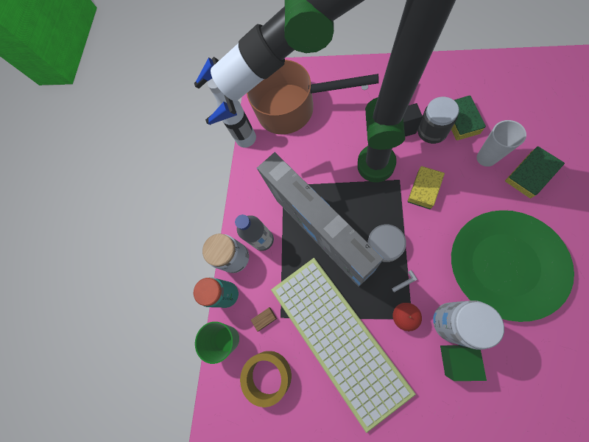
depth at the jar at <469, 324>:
55.8 centimetres
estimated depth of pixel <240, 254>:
73.7 centimetres
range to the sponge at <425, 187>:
75.5 centimetres
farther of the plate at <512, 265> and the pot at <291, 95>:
the pot
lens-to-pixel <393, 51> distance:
45.7 centimetres
